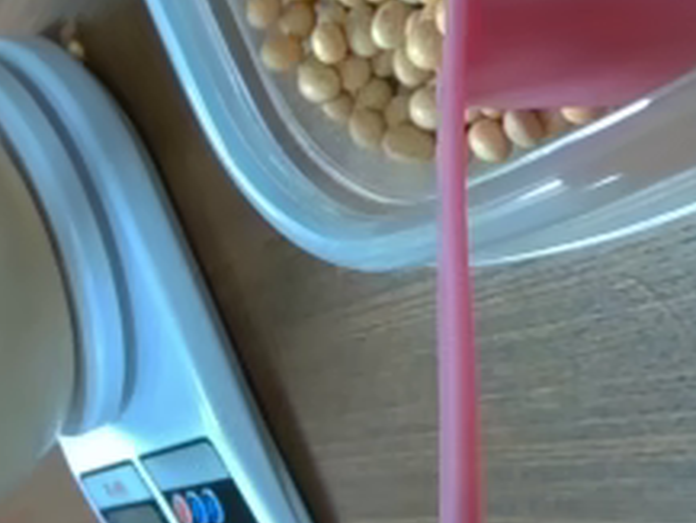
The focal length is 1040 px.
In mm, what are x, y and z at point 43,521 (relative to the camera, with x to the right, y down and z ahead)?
(-166, 143, 607)

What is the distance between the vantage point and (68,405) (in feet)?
1.192

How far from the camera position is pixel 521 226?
0.123 m

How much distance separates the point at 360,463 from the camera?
0.313 meters

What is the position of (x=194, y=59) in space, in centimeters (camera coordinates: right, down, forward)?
(-2.4, -3.2, 16.8)

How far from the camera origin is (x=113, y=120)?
13.63 inches

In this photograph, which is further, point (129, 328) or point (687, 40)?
point (129, 328)

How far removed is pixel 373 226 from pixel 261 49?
3.5 centimetres

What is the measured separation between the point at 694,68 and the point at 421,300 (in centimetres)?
16.5

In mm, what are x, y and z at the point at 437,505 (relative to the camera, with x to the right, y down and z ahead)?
(26, 67, 287)

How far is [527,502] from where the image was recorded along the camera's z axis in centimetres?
25.6

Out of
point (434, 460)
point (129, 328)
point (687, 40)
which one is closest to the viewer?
point (687, 40)

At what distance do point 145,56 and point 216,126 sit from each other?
0.601 feet

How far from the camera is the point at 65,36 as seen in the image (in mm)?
381

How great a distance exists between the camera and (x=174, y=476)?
37.7cm

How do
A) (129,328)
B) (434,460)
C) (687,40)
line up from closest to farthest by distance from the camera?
(687,40) → (434,460) → (129,328)

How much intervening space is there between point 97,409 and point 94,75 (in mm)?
115

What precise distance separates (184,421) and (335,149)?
0.212 metres

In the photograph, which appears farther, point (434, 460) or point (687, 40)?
point (434, 460)

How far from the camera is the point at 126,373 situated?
0.368m

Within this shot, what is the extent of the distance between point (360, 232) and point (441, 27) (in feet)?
0.101

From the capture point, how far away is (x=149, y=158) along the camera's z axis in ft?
1.172
